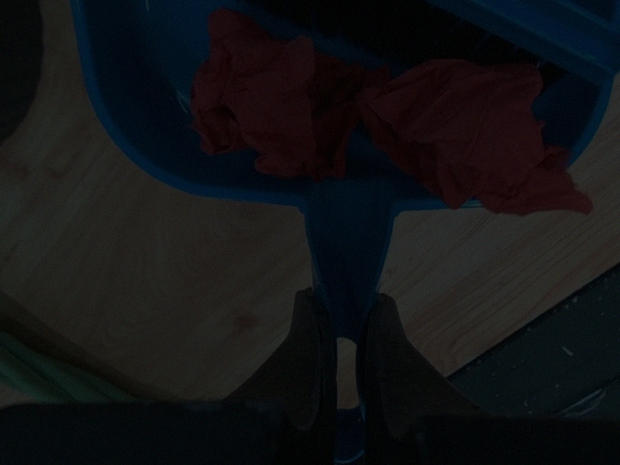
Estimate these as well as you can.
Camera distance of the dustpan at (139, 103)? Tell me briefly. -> Around 122 mm.
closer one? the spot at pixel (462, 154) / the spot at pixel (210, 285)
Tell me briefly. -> It looks like the spot at pixel (462, 154) is nearer.
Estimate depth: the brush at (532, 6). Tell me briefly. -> That's 89 mm.
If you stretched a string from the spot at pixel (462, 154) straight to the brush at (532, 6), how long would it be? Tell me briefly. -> That's roughly 29 mm.
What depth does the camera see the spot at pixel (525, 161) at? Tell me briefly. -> The spot at pixel (525, 161) sits about 93 mm away.
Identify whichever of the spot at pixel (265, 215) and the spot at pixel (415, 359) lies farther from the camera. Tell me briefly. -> The spot at pixel (265, 215) is the farther one.
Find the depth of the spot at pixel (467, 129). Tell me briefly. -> That's 94 mm.
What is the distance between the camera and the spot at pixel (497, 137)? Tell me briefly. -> About 93 mm from the camera.
